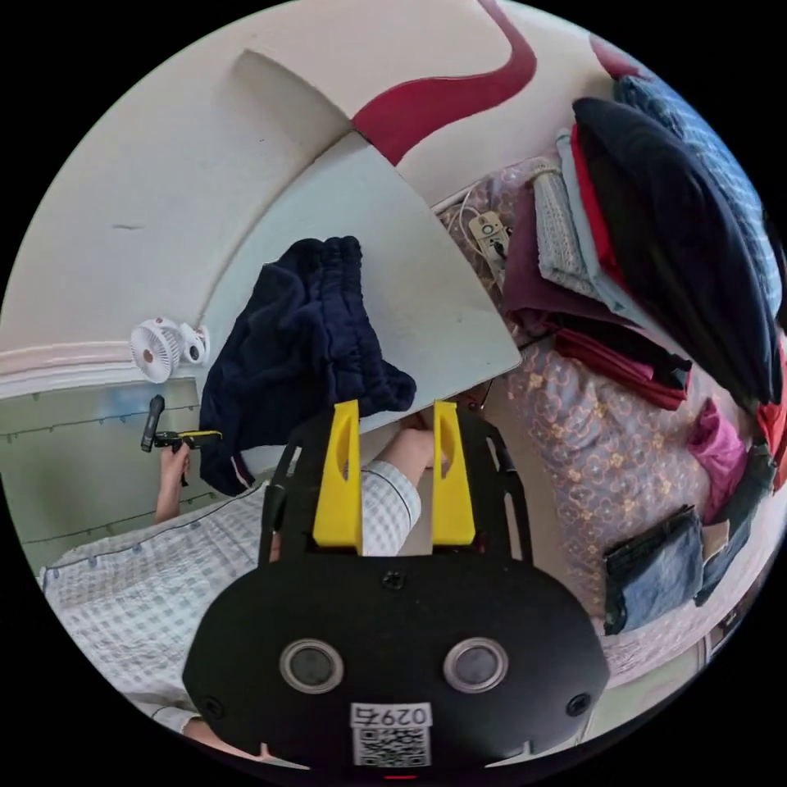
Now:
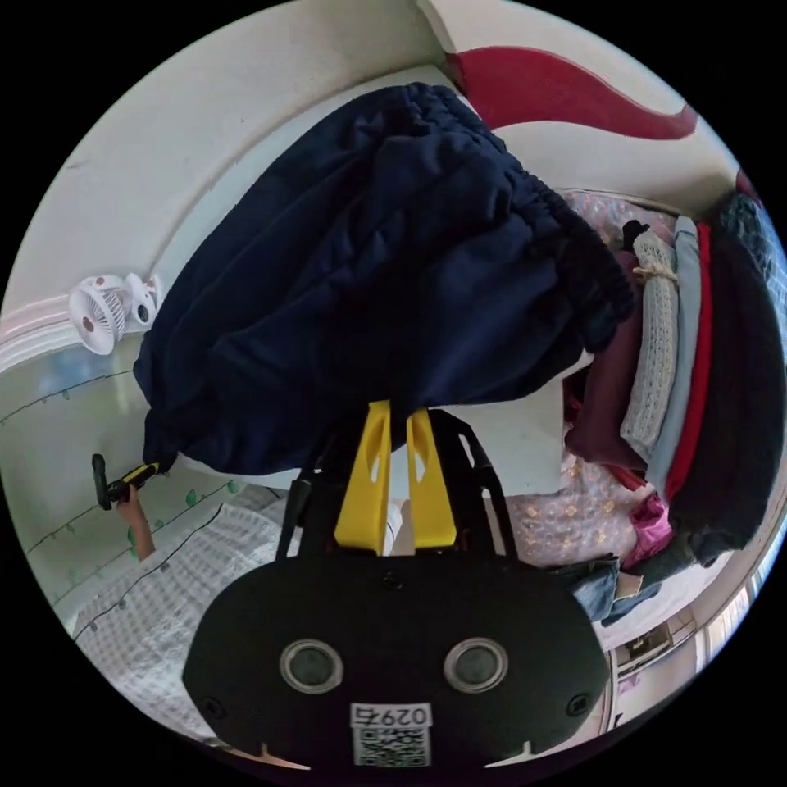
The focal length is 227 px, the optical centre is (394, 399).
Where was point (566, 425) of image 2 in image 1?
[497, 301]
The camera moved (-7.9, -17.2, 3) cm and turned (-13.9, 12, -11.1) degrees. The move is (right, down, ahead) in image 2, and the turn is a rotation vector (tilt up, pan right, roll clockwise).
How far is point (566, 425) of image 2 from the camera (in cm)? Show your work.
Same point in image 1: (497, 301)
Lens distortion: too large to triangulate
Depth ≈ 19.1 cm
